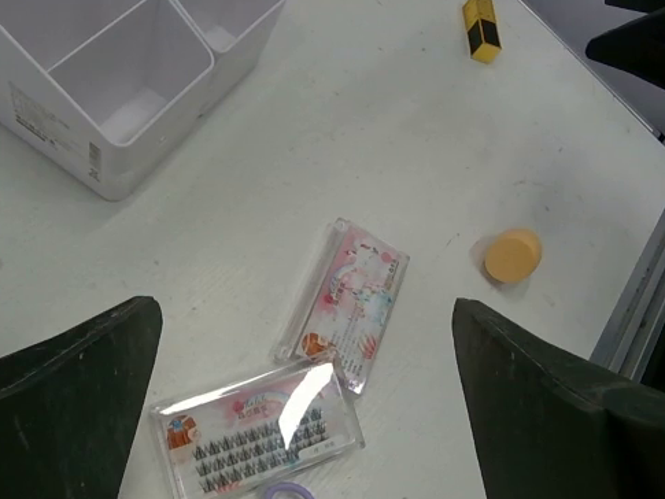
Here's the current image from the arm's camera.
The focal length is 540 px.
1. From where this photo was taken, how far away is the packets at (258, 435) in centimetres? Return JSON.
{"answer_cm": 32.2}
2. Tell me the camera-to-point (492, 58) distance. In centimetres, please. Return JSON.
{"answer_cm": 55.9}
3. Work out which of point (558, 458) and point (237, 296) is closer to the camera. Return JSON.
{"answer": "point (558, 458)"}
